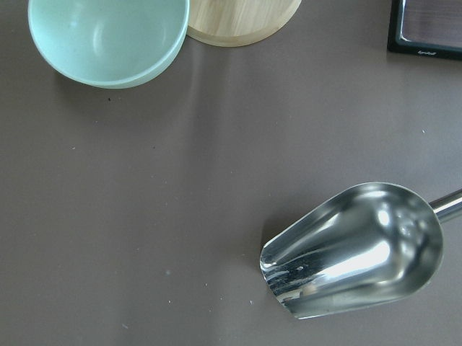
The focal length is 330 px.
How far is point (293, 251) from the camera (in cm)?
29.8
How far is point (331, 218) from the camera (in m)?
0.287
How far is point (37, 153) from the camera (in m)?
0.325
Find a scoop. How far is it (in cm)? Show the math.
Location: (366, 249)
Edges: (260, 267), (440, 229)
Apparent size = sqrt((440 - 260)**2 + (267 - 229)**2) = 184 px
Physical size ~ 15.0 cm
Depth = focal length * physical size / apparent size = 330 * 15.0 / 184 = 26.9 cm
